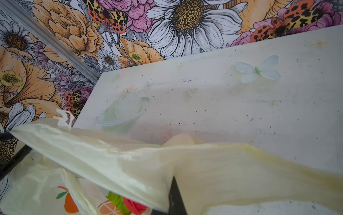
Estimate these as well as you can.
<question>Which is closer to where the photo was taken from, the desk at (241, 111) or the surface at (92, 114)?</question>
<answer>desk at (241, 111)</answer>
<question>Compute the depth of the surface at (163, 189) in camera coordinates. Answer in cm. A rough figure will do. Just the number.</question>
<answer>8</answer>
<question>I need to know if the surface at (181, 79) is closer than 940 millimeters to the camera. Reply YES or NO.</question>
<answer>YES</answer>
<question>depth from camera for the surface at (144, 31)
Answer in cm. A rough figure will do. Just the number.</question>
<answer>45</answer>
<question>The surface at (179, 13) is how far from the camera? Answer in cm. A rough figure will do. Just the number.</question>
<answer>38</answer>
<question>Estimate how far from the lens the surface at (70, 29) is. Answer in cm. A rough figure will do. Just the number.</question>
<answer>52</answer>
